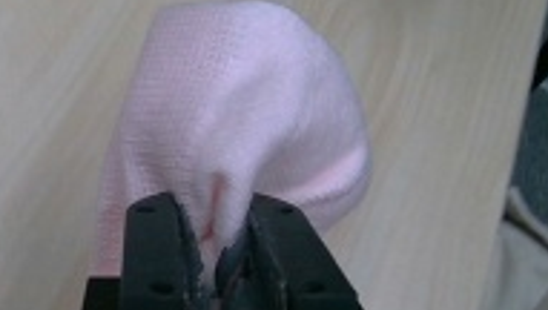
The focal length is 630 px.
<question>Is point (7, 176) nearer the camera than point (142, 259) is?
[1] Yes [2] No</question>
<answer>[2] No</answer>
<question>Please identify which of point (446, 308) and point (506, 76) is nearest the camera.
[1] point (506, 76) [2] point (446, 308)</question>
<answer>[2] point (446, 308)</answer>
<question>Would you say point (159, 254) or point (351, 44) is farther from the camera?
[1] point (351, 44) [2] point (159, 254)</question>
<answer>[1] point (351, 44)</answer>
<question>Looking at this photo, what's the depth of point (506, 30)?
[1] 2.381m [2] 0.244m [3] 1.114m [4] 0.521m</question>
<answer>[2] 0.244m</answer>
<question>What's the spatial distance between point (506, 76) and point (446, 308)?
[1] 0.091m [2] 0.046m</question>
<answer>[1] 0.091m</answer>
